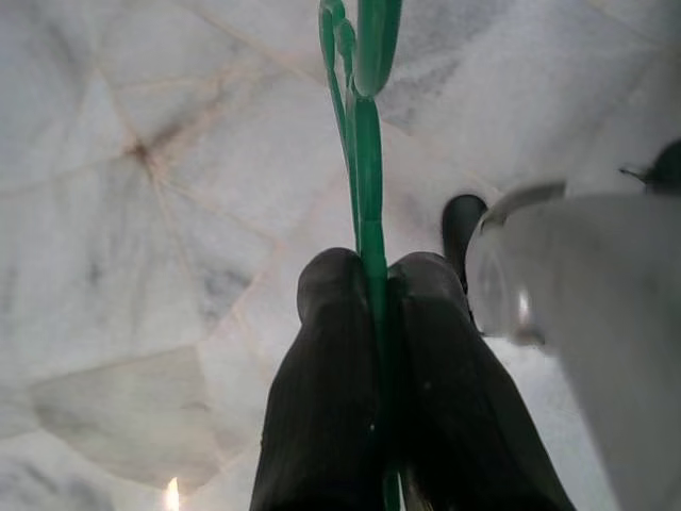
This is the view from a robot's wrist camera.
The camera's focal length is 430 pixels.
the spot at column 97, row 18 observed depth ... 62.7 centimetres.
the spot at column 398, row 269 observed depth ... 8.8 centimetres.
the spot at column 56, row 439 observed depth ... 72.6 centimetres.
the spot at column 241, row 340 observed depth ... 65.6 centimetres.
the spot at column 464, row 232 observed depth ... 57.4 centimetres.
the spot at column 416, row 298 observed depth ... 7.6 centimetres.
